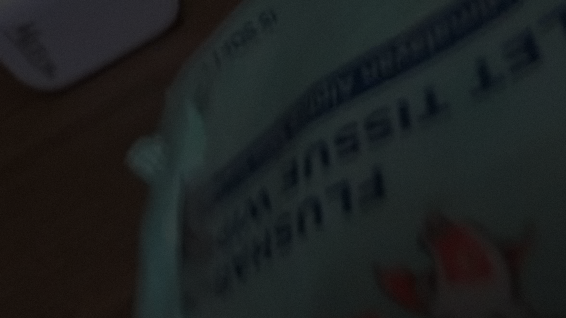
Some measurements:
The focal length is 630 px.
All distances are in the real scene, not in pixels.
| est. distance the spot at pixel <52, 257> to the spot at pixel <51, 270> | 6 mm |
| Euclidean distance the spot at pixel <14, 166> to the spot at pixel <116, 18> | 89 mm |
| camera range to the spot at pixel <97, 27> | 301 mm |
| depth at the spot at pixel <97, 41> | 306 mm |
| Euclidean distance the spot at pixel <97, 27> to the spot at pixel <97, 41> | 8 mm |
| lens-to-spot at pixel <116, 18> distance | 301 mm |
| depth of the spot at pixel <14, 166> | 308 mm |
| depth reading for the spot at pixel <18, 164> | 308 mm |
